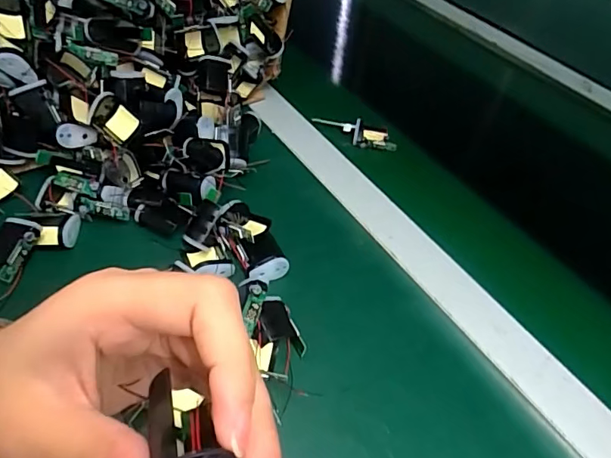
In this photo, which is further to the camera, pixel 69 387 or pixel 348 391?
pixel 348 391

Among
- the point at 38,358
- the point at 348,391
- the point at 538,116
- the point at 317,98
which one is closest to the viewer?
the point at 38,358

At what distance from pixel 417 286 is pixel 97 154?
31.9cm

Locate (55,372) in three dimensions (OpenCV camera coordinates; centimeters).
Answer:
(-7.2, 4.1, 13.4)

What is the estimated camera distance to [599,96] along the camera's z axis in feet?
2.206

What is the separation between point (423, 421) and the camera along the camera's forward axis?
0.337 meters

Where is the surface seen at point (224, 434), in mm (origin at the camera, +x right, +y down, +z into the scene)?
(-20, 50, 114)

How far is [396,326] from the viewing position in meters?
0.385

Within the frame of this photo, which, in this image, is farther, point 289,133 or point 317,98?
point 317,98

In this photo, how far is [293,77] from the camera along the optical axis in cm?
85.4

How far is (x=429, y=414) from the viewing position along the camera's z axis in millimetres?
341

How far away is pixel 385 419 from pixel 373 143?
325mm

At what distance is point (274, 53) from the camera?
0.521 metres

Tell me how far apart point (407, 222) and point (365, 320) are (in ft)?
0.417

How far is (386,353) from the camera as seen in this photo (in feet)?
1.208

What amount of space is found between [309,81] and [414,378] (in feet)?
2.095

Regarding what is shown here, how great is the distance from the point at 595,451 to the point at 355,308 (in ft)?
0.638

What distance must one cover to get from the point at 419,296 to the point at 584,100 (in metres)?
0.484

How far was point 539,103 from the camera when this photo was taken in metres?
0.738

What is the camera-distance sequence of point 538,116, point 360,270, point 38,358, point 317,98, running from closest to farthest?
1. point 38,358
2. point 360,270
3. point 538,116
4. point 317,98

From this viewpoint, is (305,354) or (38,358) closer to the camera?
(38,358)

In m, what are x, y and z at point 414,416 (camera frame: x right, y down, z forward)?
(0.079, 0.136, 0.339)

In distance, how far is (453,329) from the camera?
38.5 centimetres
